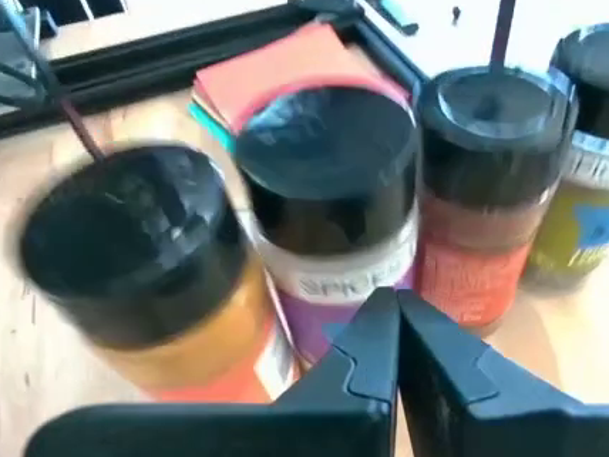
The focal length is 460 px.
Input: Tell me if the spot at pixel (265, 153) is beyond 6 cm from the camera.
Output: yes
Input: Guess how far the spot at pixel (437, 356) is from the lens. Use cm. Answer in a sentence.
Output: The image puts the spot at pixel (437, 356) at a depth of 6.9 cm.
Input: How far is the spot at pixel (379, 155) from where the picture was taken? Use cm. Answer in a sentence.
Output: The camera sees the spot at pixel (379, 155) at a depth of 9.8 cm.
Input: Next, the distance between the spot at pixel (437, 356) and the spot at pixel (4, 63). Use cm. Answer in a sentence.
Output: distance from the spot at pixel (437, 356) to the spot at pixel (4, 63) is roughly 47.7 cm
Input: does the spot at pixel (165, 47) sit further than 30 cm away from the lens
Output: yes
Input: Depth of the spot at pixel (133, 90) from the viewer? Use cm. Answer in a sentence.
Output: From the look of it, the spot at pixel (133, 90) is 41.5 cm from the camera.
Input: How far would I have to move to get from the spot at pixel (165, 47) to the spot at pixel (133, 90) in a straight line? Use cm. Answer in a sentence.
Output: The vector from the spot at pixel (165, 47) to the spot at pixel (133, 90) has a length of 5.8 cm.
